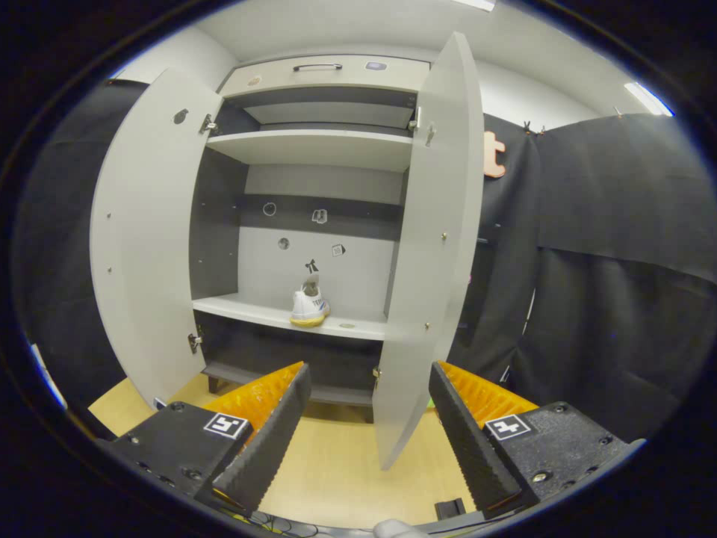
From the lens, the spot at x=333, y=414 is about 22.0 inches away.
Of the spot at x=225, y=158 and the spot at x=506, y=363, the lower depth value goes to the spot at x=225, y=158.
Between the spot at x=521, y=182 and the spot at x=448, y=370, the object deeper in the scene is the spot at x=521, y=182.
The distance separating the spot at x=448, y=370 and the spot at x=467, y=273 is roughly 3.8 inches.
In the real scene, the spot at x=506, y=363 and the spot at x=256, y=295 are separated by 49.6 inches, point to point.
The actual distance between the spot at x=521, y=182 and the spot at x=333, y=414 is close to 52.2 inches.
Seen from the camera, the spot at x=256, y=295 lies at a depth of 29.6 inches.
